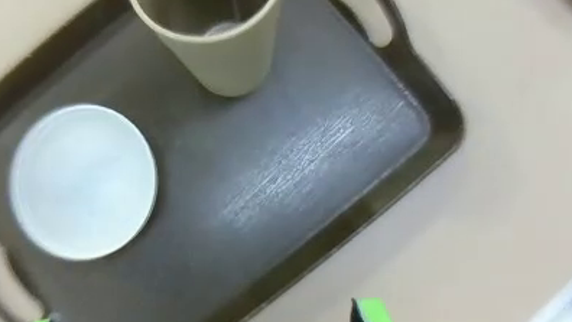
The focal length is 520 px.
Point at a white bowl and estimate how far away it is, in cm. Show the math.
Location: (83, 165)
Endpoints: (82, 104), (82, 259)
Size in pixels = 259 − 104 = 155 px
True size ≈ 13.4 cm
Depth = focal length × true size ÷ size in pixels = 520 × 13.4 ÷ 155 = 45.0 cm
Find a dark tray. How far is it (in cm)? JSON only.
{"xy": [273, 175], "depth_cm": 42.3}
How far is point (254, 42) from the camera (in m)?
0.315
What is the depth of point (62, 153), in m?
0.441
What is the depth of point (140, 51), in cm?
46.0
